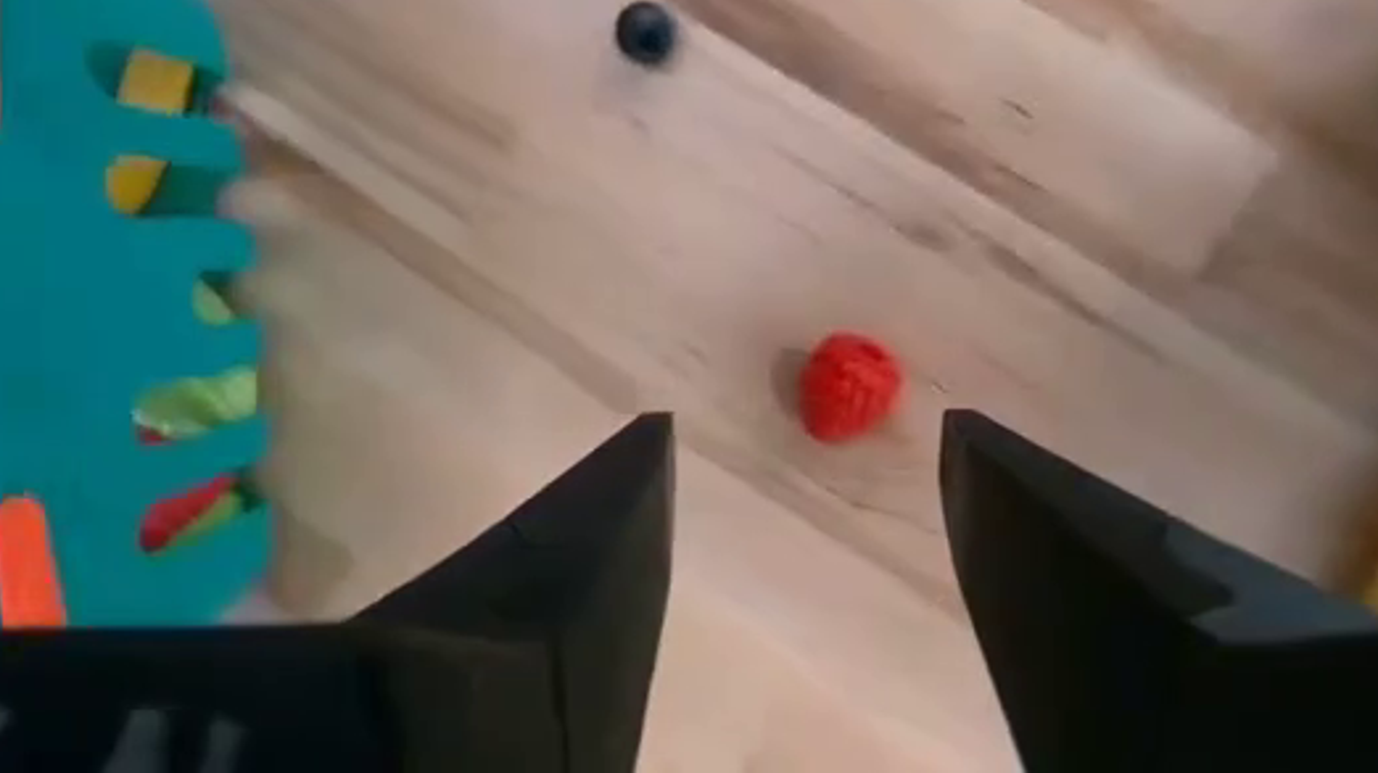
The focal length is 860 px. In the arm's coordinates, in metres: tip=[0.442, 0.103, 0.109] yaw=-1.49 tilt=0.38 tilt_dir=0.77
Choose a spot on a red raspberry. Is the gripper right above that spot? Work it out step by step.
Red raspberry: at (851, 383)
Spot straight below the gripper: (883, 348)
Offset right in the image ≈ -0.007 m
Offset up in the image ≈ -0.008 m
Image right, in the arm's axes = (cos(yaw), sin(yaw)) = (cos(-1.49), sin(-1.49)) = (0.081, -0.997)
Image up, in the arm's axes = (-sin(yaw), cos(yaw)) = (0.997, 0.081)
Move = offset right · image right + offset up · image up = -0.007 · (0.081, -0.997) + (-0.008) · (0.997, 0.081) = (-0.009, 0.006) m
Target = tip + move = (0.442, 0.103) + (-0.009, 0.006) = (0.433, 0.109) m
Distance to move = √((-0.009)² + 0.006²) = 0.011 m
Lined up (within 0.02 m)? 0.011 < 0.02, so yes
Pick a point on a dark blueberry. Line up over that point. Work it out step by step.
Dark blueberry: at (645, 27)
Spot straight below the gripper: (883, 348)
Offset right in the image ≈ -0.060 m
Offset up in the image ≈ 0.079 m
Image right, in the arm's axes = (cos(yaw), sin(yaw)) = (cos(-1.49), sin(-1.49)) = (0.081, -0.997)
Image up, in the arm's axes = (-sin(yaw), cos(yaw)) = (0.997, 0.081)
Move = offset right · image right + offset up · image up = -0.060 · (0.081, -0.997) + 0.079 · (0.997, 0.081) = (0.074, 0.066) m
Target = tip + move = (0.442, 0.103) + (0.074, 0.066) = (0.516, 0.169) m
Distance to move = √(0.074² + 0.066²) = 0.099 m
Lined up already (within 0.02 m)? 0.099 ≥ 0.02, so no
